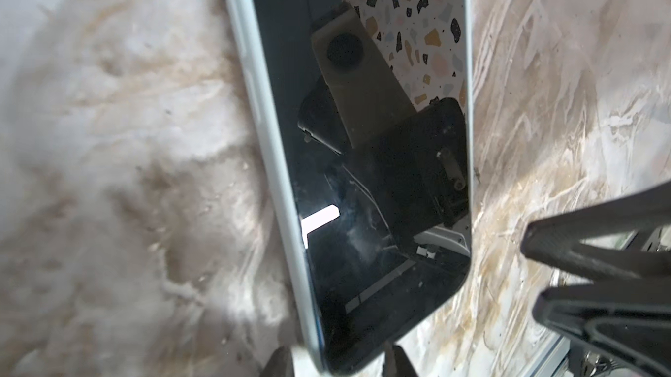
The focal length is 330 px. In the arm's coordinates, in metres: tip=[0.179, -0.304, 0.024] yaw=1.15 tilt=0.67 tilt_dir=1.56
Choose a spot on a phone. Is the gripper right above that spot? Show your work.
Phone: pixel (374, 269)
Where the gripper would land: (319, 351)
Error right in the image ≈ 0.019 m
Error up in the image ≈ 0.021 m
Image right, in the arm's axes = (cos(yaw), sin(yaw)) = (cos(1.15), sin(1.15)) = (0.408, 0.913)
Image up, in the arm's axes = (-sin(yaw), cos(yaw)) = (-0.913, 0.408)
Move = error right * image right + error up * image up = 0.019 * (0.408, 0.913) + 0.021 * (-0.913, 0.408) = (-0.011, 0.026) m
New position = tip + move = (0.179, -0.304) + (-0.011, 0.026) = (0.168, -0.278) m
Length of the move = sqrt((-0.011)^2 + 0.026^2) = 0.028 m
Lined up (within 0.02 m)? 0.028 >= 0.02, so no
